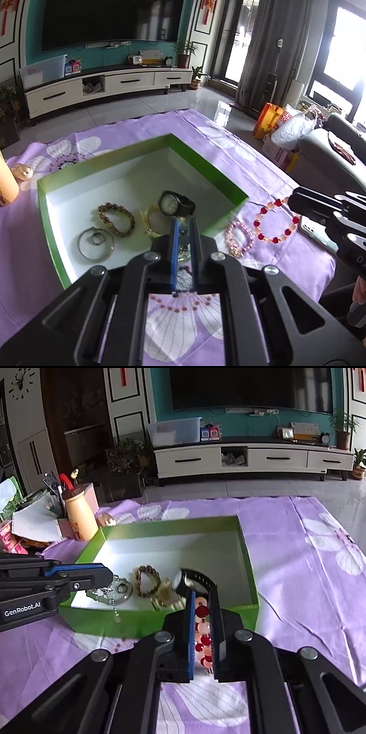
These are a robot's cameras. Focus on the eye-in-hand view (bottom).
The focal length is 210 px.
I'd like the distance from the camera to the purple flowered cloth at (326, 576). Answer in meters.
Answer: 0.31 m
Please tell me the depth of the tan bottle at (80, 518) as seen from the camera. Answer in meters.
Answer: 0.49 m
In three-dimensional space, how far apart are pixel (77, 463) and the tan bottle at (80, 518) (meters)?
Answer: 3.08 m
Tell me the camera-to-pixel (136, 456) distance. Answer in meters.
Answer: 1.89 m
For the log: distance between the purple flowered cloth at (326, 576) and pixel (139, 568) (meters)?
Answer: 0.35 m
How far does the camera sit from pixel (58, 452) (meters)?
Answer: 2.18 m
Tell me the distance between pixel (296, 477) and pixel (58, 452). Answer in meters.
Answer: 2.89 m
